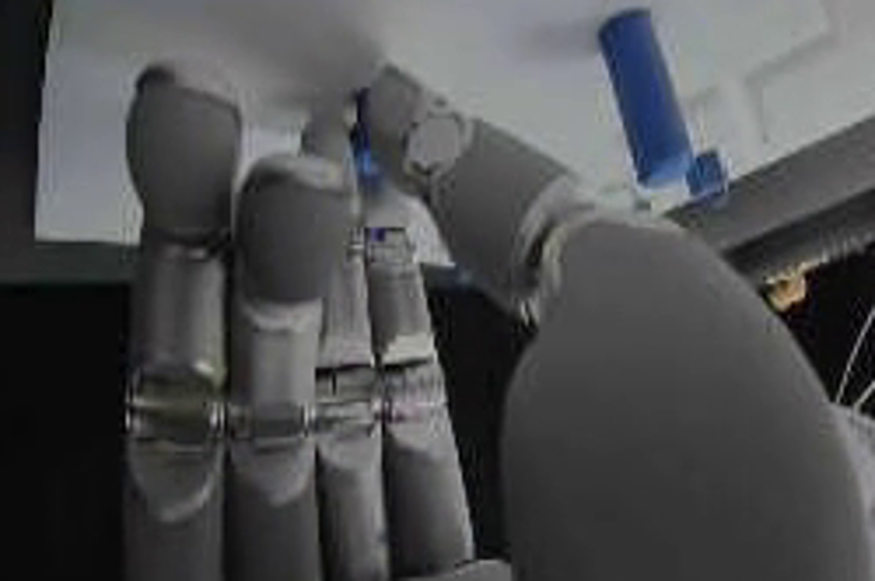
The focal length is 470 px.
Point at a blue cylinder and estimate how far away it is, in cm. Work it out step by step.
Location: (649, 106)
Opposite edges: (623, 12), (670, 184)
Span in the image = sqrt((670 - 623)^2 + (184 - 12)^2) = 178 px
Physical span: about 4.1 cm
Distance = focal length * physical span / span in the image = 470 * 4.1 / 178 = 10.8 cm
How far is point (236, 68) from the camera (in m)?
0.107
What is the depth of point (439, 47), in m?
0.126
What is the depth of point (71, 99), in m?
0.094
